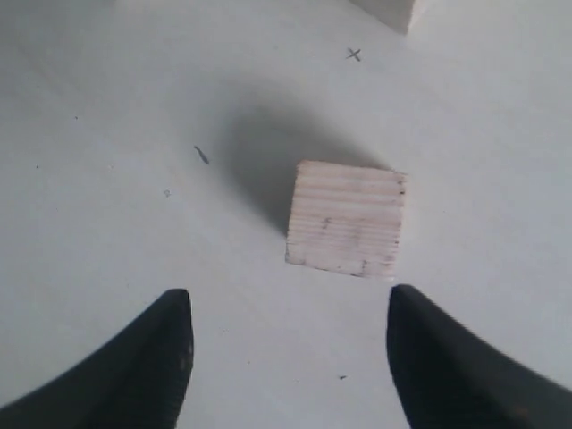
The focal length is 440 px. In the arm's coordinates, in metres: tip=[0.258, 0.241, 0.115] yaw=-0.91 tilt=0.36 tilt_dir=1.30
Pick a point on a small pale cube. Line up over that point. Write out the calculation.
Small pale cube: at (344, 228)
Spot straight below the gripper: (325, 258)
Error right in the picture ~ 0.009 m
Error up in the picture ~ 0.015 m
Picture right, in the arm's axes = (cos(yaw), sin(yaw)) = (cos(-0.91), sin(-0.91)) = (0.614, -0.790)
Picture up, in the arm's axes = (-sin(yaw), cos(yaw)) = (0.790, 0.614)
Move = error right * picture right + error up * picture up = 0.009 * (0.614, -0.790) + 0.015 * (0.790, 0.614) = (0.017, 0.002) m
New position = tip + move = (0.258, 0.241) + (0.017, 0.002) = (0.275, 0.243) m
Distance to move = sqrt(0.017**2 + 0.002**2) = 0.017 m
Already lined up (within 0.02 m)? 0.017 < 0.02, so yes
